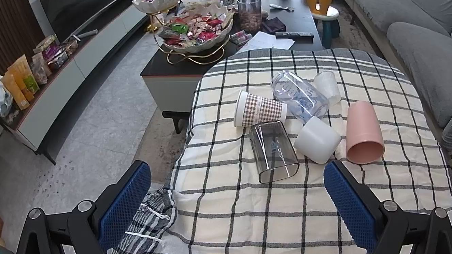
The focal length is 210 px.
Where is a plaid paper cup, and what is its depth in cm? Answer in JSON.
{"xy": [253, 108], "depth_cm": 37.4}
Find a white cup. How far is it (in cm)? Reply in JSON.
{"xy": [316, 141], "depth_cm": 31.8}
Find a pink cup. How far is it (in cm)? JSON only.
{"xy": [365, 147], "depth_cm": 32.6}
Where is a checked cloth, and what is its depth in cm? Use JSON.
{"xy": [242, 245], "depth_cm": 26.2}
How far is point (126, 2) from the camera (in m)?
1.75
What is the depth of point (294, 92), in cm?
39.0
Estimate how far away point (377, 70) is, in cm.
48.7
